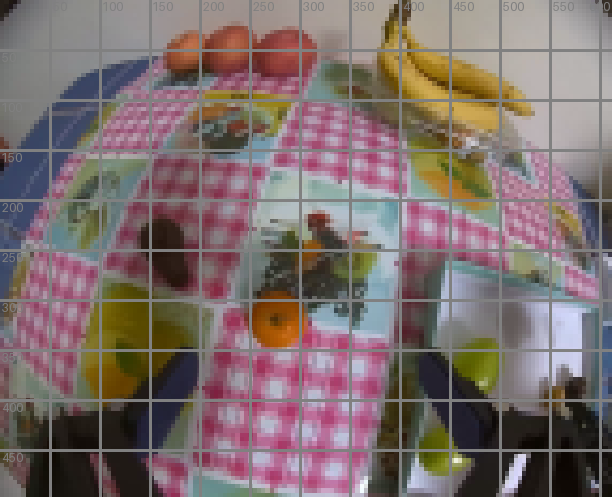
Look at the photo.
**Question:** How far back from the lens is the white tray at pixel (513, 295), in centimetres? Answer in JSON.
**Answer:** {"estimate_cm": 19.1}

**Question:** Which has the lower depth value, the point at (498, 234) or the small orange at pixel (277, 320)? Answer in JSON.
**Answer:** {"estimate": "small orange at pixel (277, 320)"}

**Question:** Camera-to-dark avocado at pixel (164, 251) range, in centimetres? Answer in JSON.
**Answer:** {"estimate_cm": 16.5}

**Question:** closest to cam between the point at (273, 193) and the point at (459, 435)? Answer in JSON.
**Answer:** {"estimate": "point at (459, 435)"}

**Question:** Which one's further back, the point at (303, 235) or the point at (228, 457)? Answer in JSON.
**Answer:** {"estimate": "point at (303, 235)"}

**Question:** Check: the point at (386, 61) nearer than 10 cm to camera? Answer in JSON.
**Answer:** {"estimate": false}

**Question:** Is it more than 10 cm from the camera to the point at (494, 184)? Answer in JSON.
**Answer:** {"estimate": true}

